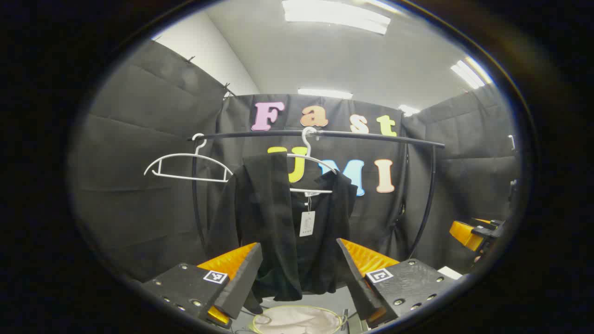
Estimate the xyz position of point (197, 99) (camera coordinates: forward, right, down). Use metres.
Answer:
(1.028, -0.941, -0.745)

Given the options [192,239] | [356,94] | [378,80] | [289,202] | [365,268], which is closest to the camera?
[365,268]

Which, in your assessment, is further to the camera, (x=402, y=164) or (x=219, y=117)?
(x=219, y=117)

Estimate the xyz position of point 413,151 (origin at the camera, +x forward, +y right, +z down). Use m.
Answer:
(0.836, 0.859, -0.145)

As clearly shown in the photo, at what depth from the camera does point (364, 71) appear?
2035mm

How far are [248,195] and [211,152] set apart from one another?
45.70 inches

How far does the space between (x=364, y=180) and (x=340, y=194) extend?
600 mm

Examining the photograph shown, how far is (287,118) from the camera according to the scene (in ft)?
4.227

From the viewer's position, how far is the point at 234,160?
1194 mm

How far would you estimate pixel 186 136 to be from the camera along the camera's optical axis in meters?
0.935

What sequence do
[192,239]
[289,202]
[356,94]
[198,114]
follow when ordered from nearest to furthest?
[289,202], [192,239], [198,114], [356,94]

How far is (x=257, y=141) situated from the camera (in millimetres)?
1221

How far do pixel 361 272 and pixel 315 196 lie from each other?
395 millimetres

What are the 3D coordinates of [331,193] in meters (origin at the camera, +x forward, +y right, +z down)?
(0.472, 0.113, 0.093)

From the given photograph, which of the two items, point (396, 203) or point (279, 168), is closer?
point (279, 168)

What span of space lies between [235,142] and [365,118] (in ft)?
3.738

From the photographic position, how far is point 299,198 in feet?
1.440

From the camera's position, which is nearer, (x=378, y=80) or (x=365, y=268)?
(x=365, y=268)

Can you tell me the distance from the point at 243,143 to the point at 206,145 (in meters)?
0.367

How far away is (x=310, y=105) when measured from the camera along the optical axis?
4.068ft

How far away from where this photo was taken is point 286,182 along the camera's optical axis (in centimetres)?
34.0

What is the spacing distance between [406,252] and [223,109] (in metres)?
2.318

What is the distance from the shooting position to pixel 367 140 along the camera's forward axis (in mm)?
993
